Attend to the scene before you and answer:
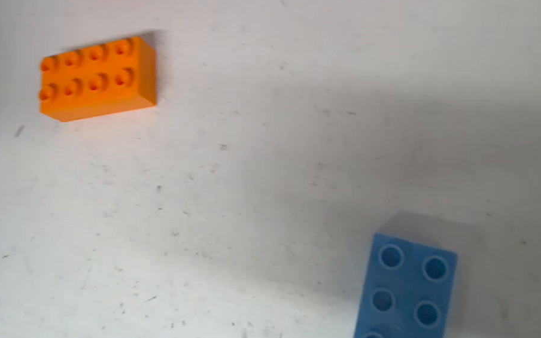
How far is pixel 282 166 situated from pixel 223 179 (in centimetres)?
3.2

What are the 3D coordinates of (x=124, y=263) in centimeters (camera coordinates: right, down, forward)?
(-7.9, 4.8, 21.2)

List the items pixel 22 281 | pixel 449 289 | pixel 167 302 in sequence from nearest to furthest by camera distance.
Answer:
pixel 449 289 < pixel 167 302 < pixel 22 281

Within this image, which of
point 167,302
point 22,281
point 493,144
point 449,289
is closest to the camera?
point 449,289

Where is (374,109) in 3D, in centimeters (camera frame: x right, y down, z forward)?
(4.9, -2.7, 19.7)

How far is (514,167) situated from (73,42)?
0.817 ft

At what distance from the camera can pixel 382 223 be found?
0.187 m

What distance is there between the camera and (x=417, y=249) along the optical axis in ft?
0.537

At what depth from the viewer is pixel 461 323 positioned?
174 millimetres

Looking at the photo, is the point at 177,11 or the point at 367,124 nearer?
the point at 367,124

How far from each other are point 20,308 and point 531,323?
0.254 metres

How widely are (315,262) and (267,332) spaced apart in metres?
0.038

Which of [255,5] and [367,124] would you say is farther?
[255,5]

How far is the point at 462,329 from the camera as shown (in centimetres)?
17.3

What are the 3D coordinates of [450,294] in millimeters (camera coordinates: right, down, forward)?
(67, 44, 158)

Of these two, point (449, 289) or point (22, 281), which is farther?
point (22, 281)

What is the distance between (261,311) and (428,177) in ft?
0.316

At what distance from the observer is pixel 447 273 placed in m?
0.156

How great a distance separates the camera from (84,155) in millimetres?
230

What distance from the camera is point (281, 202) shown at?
199mm

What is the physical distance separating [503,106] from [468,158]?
0.026 m

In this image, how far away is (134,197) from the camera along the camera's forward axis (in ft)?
0.715

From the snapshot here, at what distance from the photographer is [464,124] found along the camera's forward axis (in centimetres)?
18.7
